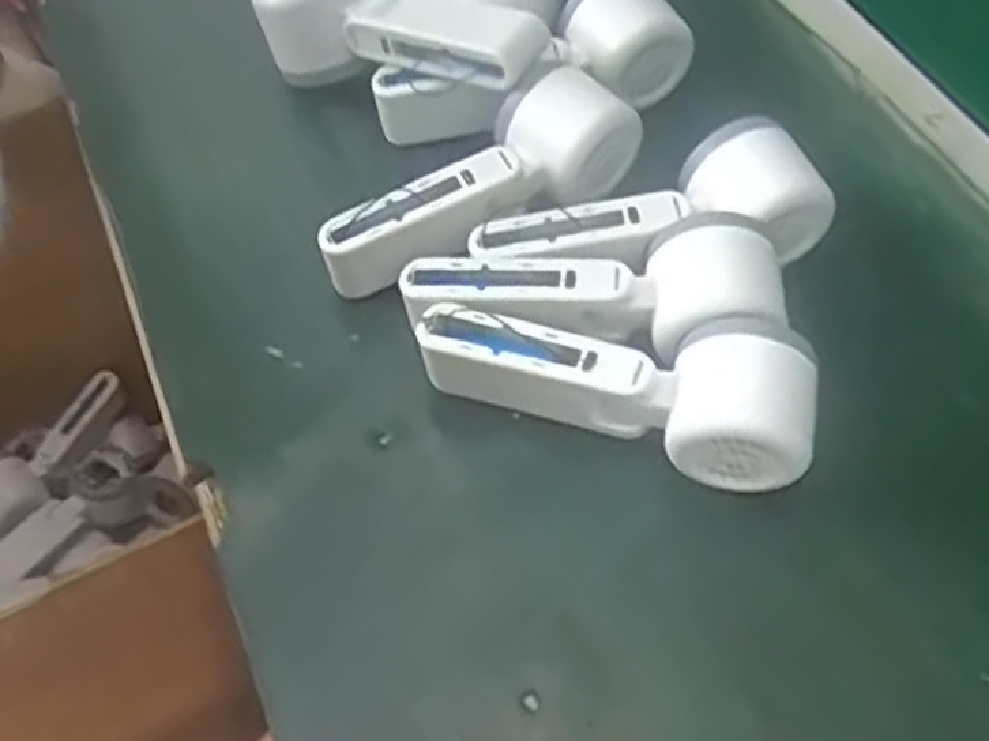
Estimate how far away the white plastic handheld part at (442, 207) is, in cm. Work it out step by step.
Opposite edges: (338, 293), (624, 101)
Real span ≈ 16.5 cm
Span in pixels = √((624 - 338)² + (293 - 101)²) = 344 px
Focal length ≈ 1010 px
Distance from the camera = focal length × real span / span in pixels = 1010 × 16.5 / 344 = 48.4 cm
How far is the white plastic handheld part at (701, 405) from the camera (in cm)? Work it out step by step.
Opposite edges: (431, 385), (816, 403)
Real span ≈ 16.2 cm
Span in pixels = √((816 - 431)² + (403 - 385)²) = 385 px
Distance from the camera = focal length × real span / span in pixels = 1010 × 16.2 / 385 = 42.5 cm
